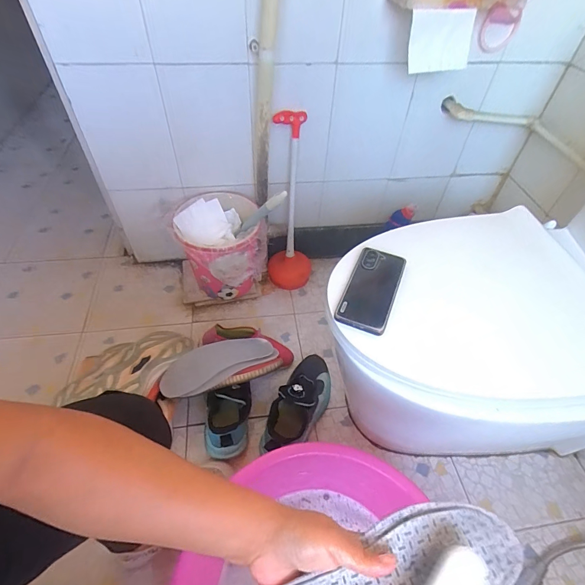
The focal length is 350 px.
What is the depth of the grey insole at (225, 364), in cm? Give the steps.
Edges: (159, 385), (272, 344)
Actual span across the line of sight ~ 27.0 cm
Apparent span = sqrt((272 - 159)**2 + (385 - 344)**2) = 120 px
Distance = focal length * actual span / apparent span = 350 * 27.0 / 120 = 78.8 cm
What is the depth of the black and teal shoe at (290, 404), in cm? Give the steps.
Edges: (323, 359), (261, 453)
Actual span across the line of sight ~ 26.4 cm
Apparent span = sqrt((323 - 261)**2 + (453 - 359)**2) = 113 px
Distance = focal length * actual span / apparent span = 350 * 26.4 / 113 = 81.8 cm
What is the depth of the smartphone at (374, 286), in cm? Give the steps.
Edges: (382, 251), (356, 329)
Actual span across the line of sight ~ 12.9 cm
Apparent span = sqrt((382 - 356)**2 + (329 - 251)**2) = 82 px
Distance = focal length * actual span / apparent span = 350 * 12.9 / 82 = 55.1 cm
